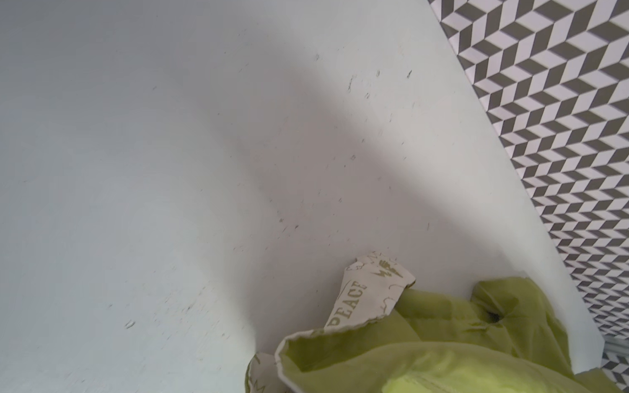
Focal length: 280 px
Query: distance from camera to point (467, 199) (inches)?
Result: 16.4 in.
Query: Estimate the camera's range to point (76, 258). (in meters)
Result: 0.182 m.
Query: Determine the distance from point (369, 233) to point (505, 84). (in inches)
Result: 13.3 in.
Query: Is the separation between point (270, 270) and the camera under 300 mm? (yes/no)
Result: Yes.
